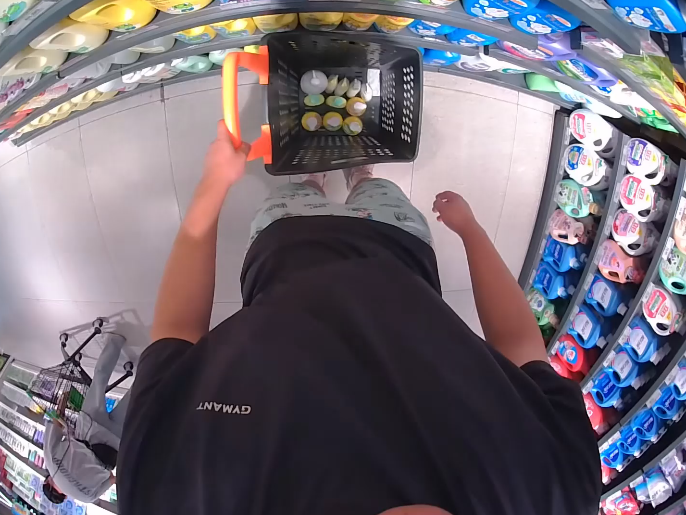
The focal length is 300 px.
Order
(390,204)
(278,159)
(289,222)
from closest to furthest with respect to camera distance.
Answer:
(289,222), (390,204), (278,159)

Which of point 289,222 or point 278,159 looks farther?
point 278,159

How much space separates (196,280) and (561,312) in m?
2.101

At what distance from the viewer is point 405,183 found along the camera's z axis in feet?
4.750

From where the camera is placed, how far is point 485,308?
45.8cm

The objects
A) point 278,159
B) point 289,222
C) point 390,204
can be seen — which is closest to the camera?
point 289,222

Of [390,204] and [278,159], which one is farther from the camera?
[278,159]

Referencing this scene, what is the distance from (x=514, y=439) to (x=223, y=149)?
1.745 ft

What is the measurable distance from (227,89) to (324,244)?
1.074 feet

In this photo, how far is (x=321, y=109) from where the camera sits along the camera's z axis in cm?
113.4

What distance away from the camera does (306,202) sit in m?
0.633

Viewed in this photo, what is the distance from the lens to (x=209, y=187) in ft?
1.346

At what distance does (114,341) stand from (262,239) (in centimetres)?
204.3

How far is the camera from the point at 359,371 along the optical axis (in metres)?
0.224

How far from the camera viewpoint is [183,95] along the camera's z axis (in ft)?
3.679

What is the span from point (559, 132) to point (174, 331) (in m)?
1.973

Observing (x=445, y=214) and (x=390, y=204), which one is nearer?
(x=445, y=214)

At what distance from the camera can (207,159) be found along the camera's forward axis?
0.435 meters

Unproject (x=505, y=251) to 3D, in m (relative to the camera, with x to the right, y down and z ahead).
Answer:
(1.054, -0.039, 1.714)

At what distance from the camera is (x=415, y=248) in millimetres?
557

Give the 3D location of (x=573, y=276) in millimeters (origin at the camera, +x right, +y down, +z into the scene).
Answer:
(1486, 114, 1479)

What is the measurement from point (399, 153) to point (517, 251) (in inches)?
51.79

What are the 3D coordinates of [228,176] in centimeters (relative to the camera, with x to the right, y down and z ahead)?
(-17.9, -12.9, 43.1)
